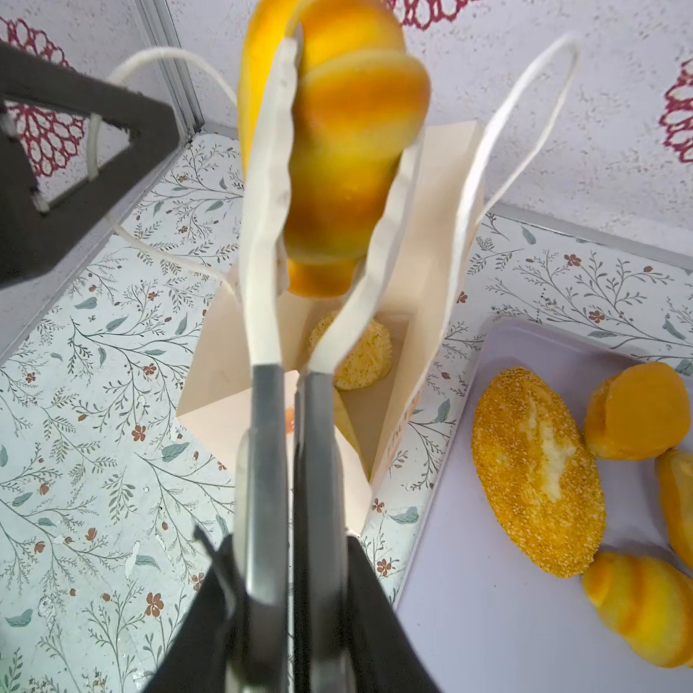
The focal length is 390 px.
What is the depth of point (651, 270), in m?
0.460
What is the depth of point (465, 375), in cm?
43.3
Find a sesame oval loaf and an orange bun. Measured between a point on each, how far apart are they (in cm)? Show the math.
Sesame oval loaf: pixel (534, 468), depth ≈ 32.7 cm
Orange bun: pixel (636, 410), depth ≈ 34.1 cm
Offset in the image plane ≈ 10.8 cm
Depth offset = 34.1 - 32.7 = 1.4 cm
Total distance = √(offset in the image plane² + depth offset²) = √(10.8² + 1.4²) = 10.9 cm
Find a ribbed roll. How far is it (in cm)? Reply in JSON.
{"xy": [659, 611], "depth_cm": 28.6}
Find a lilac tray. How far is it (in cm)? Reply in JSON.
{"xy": [491, 600], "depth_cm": 33.8}
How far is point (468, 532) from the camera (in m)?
0.362
